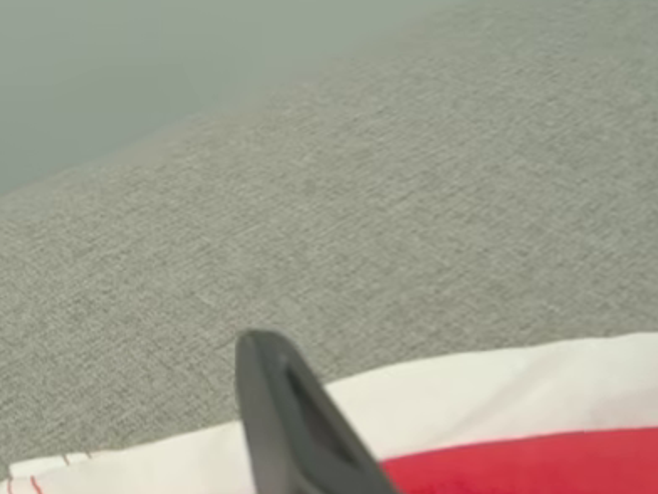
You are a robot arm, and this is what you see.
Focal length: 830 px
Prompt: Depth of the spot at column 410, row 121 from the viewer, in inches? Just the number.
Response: 12.1

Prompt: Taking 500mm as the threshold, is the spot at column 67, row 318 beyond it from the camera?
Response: No

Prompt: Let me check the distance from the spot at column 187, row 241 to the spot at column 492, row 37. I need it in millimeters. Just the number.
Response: 189

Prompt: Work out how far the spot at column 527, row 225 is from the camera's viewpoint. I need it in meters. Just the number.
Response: 0.258

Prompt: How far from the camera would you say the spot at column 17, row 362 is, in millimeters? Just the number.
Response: 184

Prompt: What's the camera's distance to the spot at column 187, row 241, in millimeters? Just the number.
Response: 235

